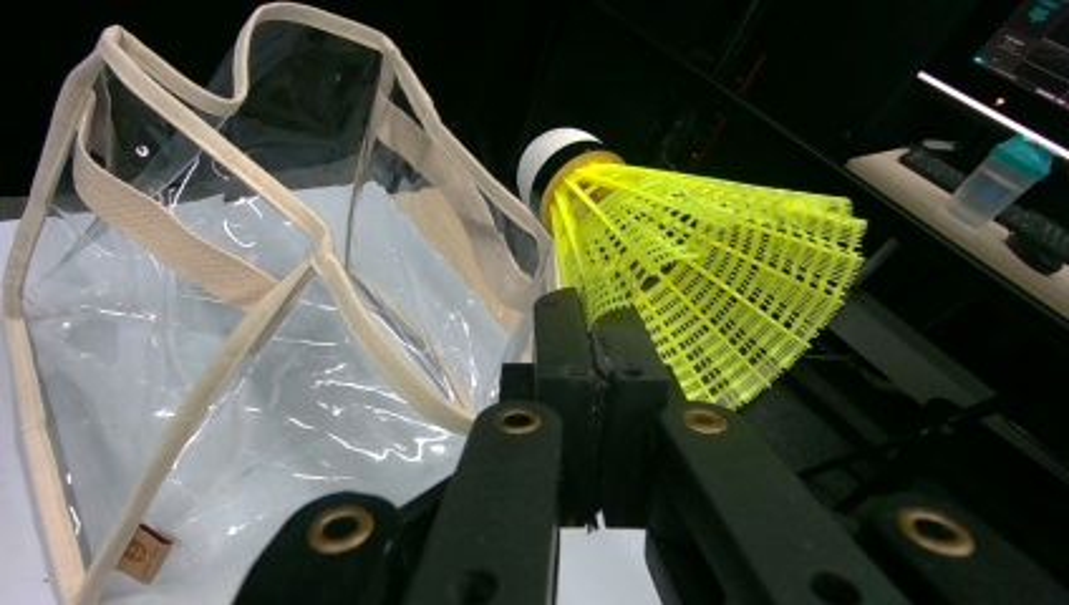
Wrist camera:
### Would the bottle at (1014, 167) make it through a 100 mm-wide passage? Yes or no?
Yes.

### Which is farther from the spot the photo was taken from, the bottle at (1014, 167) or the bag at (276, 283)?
bottle

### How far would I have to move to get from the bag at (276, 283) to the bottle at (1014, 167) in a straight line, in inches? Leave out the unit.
44.8

